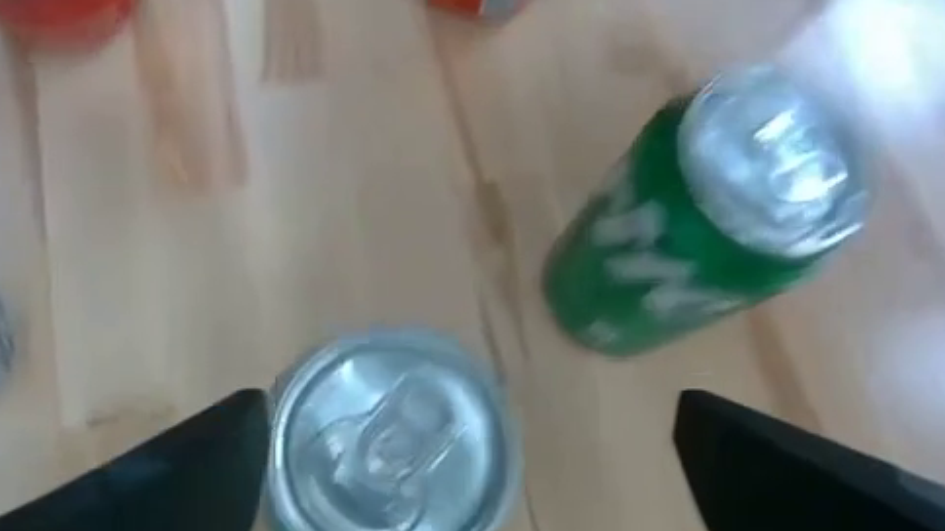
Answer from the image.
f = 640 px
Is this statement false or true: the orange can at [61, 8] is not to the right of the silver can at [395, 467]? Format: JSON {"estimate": "true"}
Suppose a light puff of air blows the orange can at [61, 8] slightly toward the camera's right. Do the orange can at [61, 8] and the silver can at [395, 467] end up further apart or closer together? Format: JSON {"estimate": "closer together"}
